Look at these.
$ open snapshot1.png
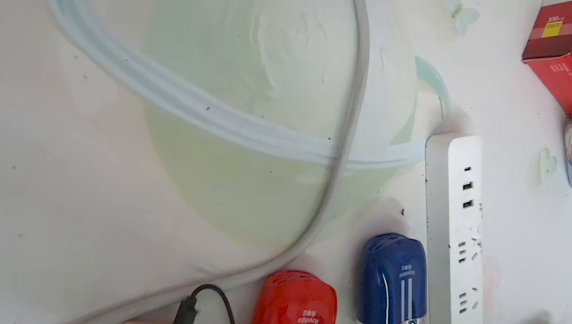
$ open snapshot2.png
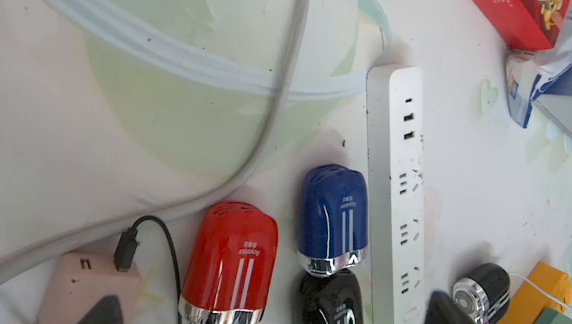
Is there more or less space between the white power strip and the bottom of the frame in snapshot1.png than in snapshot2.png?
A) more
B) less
B
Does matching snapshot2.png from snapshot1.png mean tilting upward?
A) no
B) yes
A
